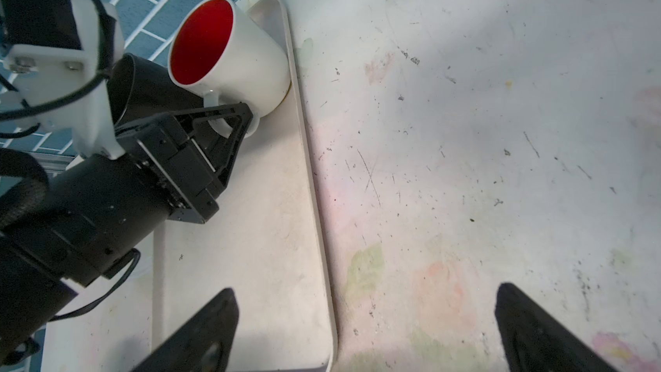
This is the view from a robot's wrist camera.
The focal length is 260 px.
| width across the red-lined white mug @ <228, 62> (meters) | 0.083 |
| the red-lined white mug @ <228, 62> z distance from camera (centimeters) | 23.6 |
